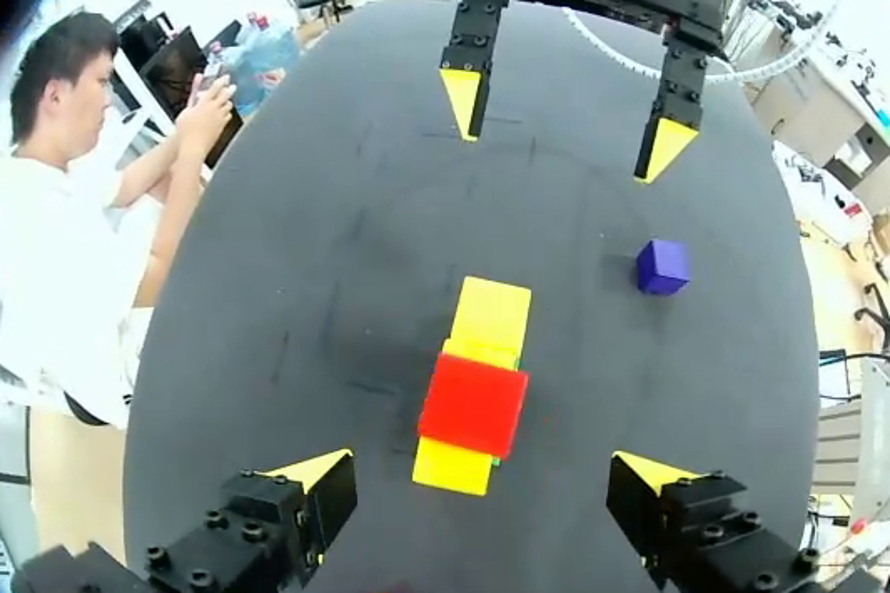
Q1. A rangefinder aimed at the purple cube @ 662,261 accidentally measured the yellow cube @ 443,466 instead. Is the resulting reading for the purple cube @ 662,261 too high or too low? Format: JSON
A1. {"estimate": "too low"}

Q2. Using screen coordinates where y increases downward, is the dy needed to move a cursor from the purple cube @ 662,261 to the yellow cube @ 443,466 positive or negative? Format: JSON
A2. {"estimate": "positive"}

Q3. With x counting up from the image's left edge, would assigning the placed red cube @ 473,405's x to the purple cube @ 662,261 by mistake give an x that is too small or too large? Format: JSON
A3. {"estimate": "too small"}

Q4. If both were the same real size, which would look smaller in the photo: the placed red cube @ 473,405 or the purple cube @ 662,261? Format: JSON
A4. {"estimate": "the purple cube"}

Q5. From the camera's view, which of right or left makes the statement 'the placed red cube @ 473,405 lies to the ___ of the purple cube @ 662,261' untrue? Format: JSON
A5. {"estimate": "right"}

